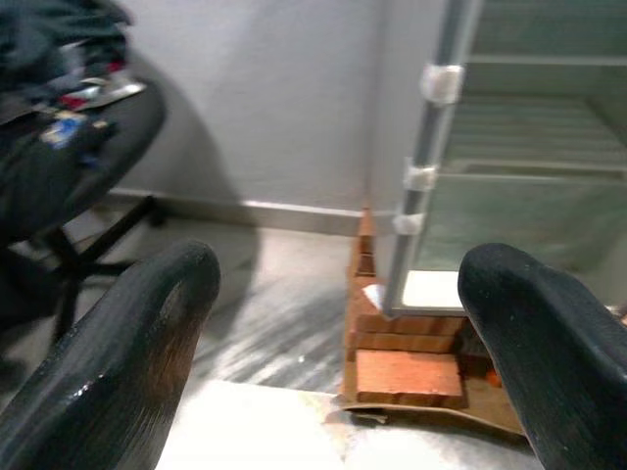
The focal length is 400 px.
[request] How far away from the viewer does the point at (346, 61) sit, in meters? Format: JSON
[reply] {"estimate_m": 0.85}
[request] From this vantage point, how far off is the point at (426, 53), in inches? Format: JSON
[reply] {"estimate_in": 17}
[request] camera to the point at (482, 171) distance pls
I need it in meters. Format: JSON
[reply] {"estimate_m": 0.59}
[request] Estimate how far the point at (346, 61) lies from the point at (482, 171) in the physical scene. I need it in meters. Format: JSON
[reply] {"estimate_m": 0.42}
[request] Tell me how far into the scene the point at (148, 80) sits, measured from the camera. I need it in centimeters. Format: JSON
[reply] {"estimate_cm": 83}
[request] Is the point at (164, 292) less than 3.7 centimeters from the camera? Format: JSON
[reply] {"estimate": false}
